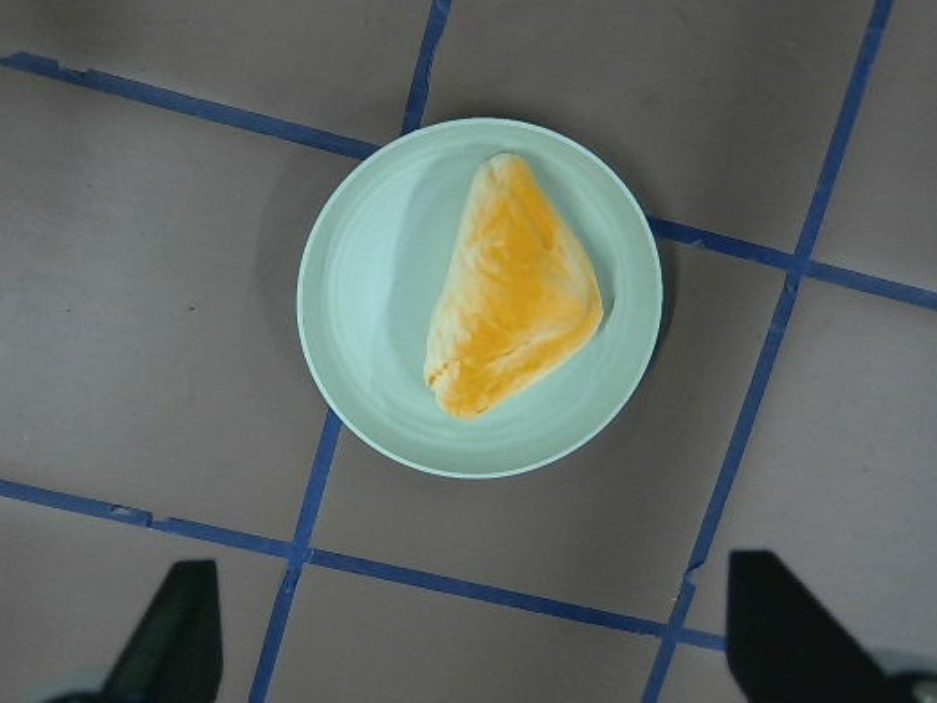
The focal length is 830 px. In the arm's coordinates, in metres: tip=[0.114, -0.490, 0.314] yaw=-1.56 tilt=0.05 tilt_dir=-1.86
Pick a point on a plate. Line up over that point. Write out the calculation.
Plate: at (379, 244)
Where the gripper would land: (403, 314)
Offset right in the picture: about -0.013 m
Offset up in the picture: about 0.040 m
Picture right, in the arm's axes = (cos(yaw), sin(yaw)) = (cos(-1.56), sin(-1.56)) = (0.011, -1.000)
Picture up, in the arm's axes = (-sin(yaw), cos(yaw)) = (1.000, 0.011)
Move = offset right * picture right + offset up * picture up = -0.013 * (0.011, -1.000) + 0.040 * (1.000, 0.011) = (0.040, 0.013) m
Target = tip + move = (0.114, -0.490) + (0.040, 0.013) = (0.154, -0.477) m
Distance to move = sqrt(0.040^2 + 0.013^2) = 0.042 m
Lined up to begin with (within 0.02 m)? 0.042 >= 0.02, so no
